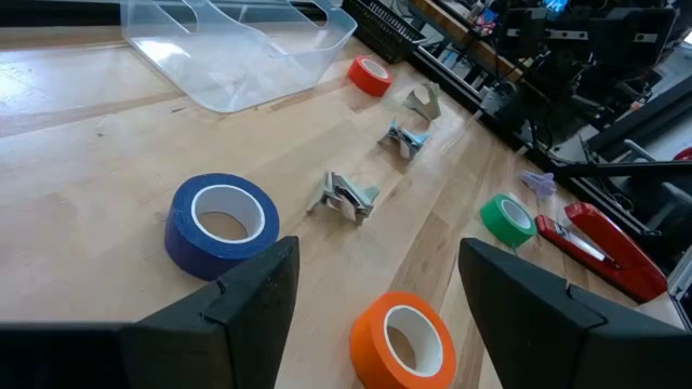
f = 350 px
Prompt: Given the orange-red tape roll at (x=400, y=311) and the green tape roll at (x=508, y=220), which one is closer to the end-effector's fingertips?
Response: orange-red tape roll

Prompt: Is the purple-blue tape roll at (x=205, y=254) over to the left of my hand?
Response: yep

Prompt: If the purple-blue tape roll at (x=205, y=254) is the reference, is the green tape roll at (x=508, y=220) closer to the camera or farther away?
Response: farther

